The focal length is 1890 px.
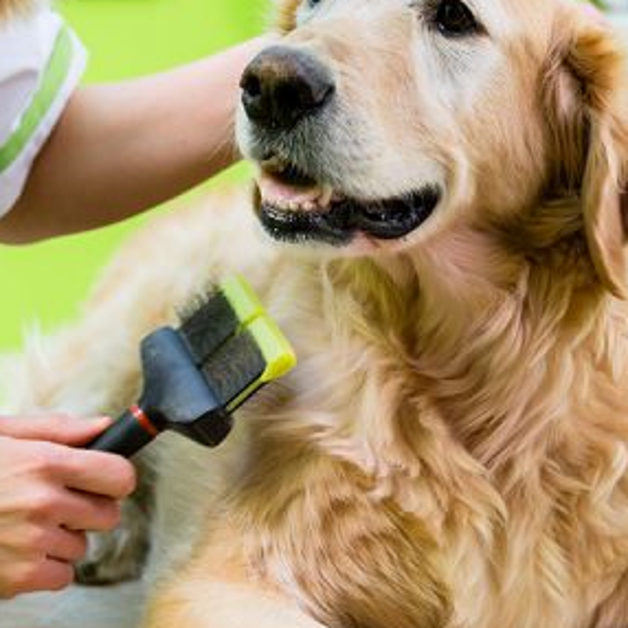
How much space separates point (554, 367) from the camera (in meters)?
1.36

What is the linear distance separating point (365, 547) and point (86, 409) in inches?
19.5

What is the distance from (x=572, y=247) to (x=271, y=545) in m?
0.31

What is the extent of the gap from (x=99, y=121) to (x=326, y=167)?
447 mm

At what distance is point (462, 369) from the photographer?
1382mm

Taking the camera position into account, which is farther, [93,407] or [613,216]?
[93,407]

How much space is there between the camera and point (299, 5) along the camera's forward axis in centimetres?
156

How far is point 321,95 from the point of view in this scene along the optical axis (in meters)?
1.30

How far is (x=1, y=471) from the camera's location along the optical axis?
4.16ft

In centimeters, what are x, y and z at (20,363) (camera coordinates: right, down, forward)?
(-30, 5, 196)

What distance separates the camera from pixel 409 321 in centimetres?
138

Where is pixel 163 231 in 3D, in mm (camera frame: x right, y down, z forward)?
(-149, -81, 1862)

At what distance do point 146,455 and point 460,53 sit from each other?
466 mm

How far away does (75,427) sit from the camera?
1.31 meters

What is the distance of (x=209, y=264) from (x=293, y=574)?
1.40 ft

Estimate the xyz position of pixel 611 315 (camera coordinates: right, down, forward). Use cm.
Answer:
(22, 0, 138)

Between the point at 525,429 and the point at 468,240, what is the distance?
143 millimetres

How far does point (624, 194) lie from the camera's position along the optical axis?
4.48 feet

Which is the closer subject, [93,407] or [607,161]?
[607,161]

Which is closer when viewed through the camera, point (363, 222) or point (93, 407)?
point (363, 222)

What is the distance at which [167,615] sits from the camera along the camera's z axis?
4.31 feet
